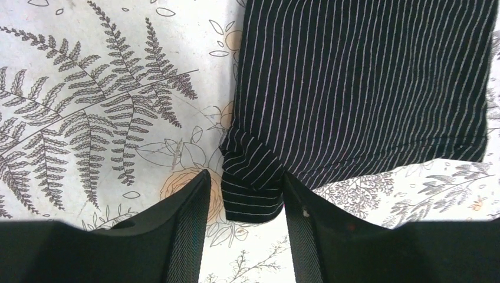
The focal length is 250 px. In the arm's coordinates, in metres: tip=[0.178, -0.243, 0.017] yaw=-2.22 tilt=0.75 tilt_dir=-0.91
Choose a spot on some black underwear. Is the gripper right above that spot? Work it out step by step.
Black underwear: pixel (254, 189)
Going straight down, the gripper lands at: (244, 172)
Gap right in the picture ≈ 0.006 m
Gap up in the picture ≈ -0.012 m
Picture right, in the arm's axes = (cos(yaw), sin(yaw)) = (cos(-2.22), sin(-2.22)) = (-0.605, -0.797)
Picture up, in the arm's axes = (-sin(yaw), cos(yaw)) = (0.797, -0.605)
Move = gap right · picture right + gap up · picture up = 0.006 · (-0.605, -0.797) + (-0.012) · (0.797, -0.605) = (-0.013, 0.002) m
Target = tip + move = (0.178, -0.243) + (-0.013, 0.002) = (0.165, -0.241) m
Length of the move = √((-0.013)² + 0.002²) = 0.013 m
Lined up (within 0.02 m)? 0.013 < 0.02, so yes
